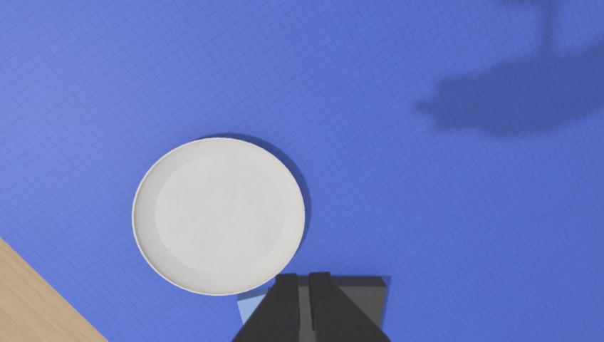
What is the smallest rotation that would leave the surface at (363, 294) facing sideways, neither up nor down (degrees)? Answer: 90
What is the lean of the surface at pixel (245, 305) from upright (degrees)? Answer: 90
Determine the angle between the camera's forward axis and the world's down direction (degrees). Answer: 18
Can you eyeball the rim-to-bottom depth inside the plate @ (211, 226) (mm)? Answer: 14
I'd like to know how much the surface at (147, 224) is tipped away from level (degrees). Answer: 27
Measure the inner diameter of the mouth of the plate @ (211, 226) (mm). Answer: 186
